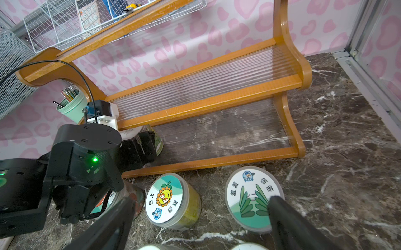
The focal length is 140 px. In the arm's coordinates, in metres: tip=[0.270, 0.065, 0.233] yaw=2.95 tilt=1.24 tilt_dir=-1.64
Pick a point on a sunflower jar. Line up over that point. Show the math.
Sunflower jar: at (171, 199)
Spot straight below the gripper: (242, 243)
Gap right in the picture ≈ -0.102 m
Gap up in the picture ≈ 0.054 m
Picture right, in the arm's axes = (cos(yaw), sin(yaw)) = (cos(2.95), sin(2.95)) = (-0.982, 0.190)
Picture up, in the arm's axes = (-sin(yaw), cos(yaw)) = (-0.190, -0.982)
Move = gap right × picture right + gap up × picture up = -0.102 × (-0.982, 0.190) + 0.054 × (-0.190, -0.982) = (0.090, -0.072) m
Goal = tip + move = (0.270, 0.065) + (0.090, -0.072) = (0.360, -0.007) m
Length of the move = √(0.090² + (-0.072)²) = 0.115 m
Lined up already (within 0.02 m)? 0.115 ≥ 0.02, so no
